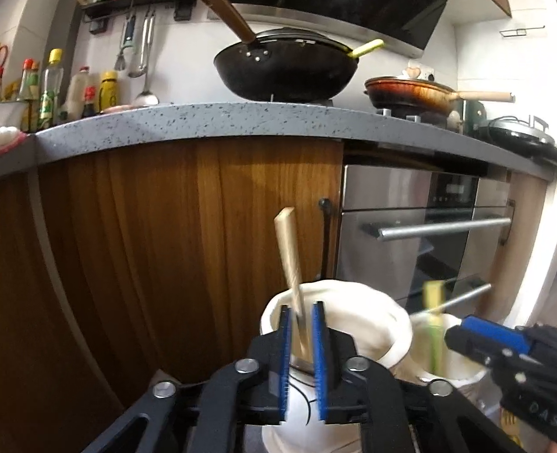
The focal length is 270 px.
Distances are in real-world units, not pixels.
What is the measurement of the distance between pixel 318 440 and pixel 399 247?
1.437ft

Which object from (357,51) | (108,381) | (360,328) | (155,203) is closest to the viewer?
(360,328)

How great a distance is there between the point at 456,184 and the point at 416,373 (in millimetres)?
504

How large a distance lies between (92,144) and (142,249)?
0.538ft

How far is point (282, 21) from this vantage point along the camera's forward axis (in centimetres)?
76.5

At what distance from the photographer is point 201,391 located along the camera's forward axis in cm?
7.0

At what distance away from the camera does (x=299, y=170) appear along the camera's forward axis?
38.4 cm

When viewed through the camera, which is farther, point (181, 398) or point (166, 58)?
point (166, 58)

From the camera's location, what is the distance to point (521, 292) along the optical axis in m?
0.82

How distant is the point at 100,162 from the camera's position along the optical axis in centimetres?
29.6

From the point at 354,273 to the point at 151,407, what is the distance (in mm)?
455

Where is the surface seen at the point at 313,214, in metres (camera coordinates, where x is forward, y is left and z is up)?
(0.413, -0.053, 0.019)

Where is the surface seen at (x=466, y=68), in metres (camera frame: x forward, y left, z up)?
(0.969, -0.940, 0.859)

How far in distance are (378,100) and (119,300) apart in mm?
868

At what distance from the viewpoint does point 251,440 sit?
0.19m

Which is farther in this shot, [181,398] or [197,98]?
[197,98]

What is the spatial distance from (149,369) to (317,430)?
423 mm

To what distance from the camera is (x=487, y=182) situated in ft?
1.74

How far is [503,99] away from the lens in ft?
1.55

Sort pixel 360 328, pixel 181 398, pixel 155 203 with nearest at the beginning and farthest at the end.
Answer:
pixel 181 398 → pixel 360 328 → pixel 155 203

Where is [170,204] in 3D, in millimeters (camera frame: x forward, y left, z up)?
(345, 146, 31)

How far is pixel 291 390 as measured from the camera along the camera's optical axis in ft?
0.40
